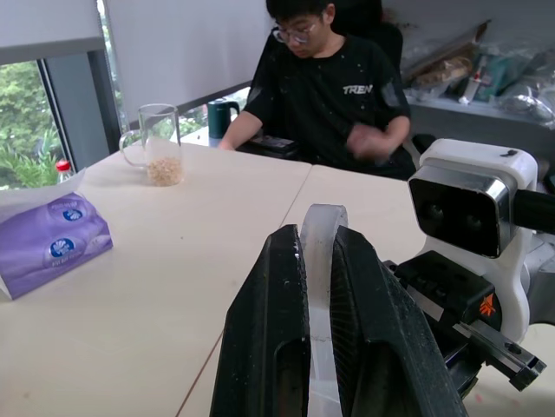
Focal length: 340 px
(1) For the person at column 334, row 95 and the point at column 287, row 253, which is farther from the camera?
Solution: The person at column 334, row 95 is further away.
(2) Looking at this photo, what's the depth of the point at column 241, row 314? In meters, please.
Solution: The point at column 241, row 314 sits about 0.068m away.
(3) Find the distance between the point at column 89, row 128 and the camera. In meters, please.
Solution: I'd say 0.857m.
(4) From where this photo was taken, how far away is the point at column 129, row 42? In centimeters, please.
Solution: Somewhere near 85.2cm.
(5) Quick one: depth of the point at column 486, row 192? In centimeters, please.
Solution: I'd estimate 13.7cm.
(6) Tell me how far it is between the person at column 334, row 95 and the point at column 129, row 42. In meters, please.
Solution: Estimated: 0.579m.
